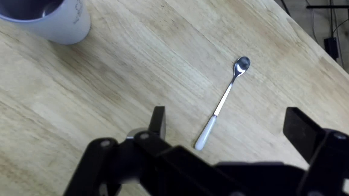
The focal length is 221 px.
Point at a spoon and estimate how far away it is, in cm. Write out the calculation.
Pixel: (222, 101)
Edge pixels: (194, 148), (246, 57)
Span in the image = √((246 - 194)² + (148 - 57)²) = 105 px
Physical span ≈ 17.9 cm
Depth = focal length × physical span / span in the image = 221 × 17.9 / 105 = 37.7 cm
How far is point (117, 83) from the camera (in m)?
0.341
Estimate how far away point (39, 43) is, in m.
0.319
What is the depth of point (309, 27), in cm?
122.2
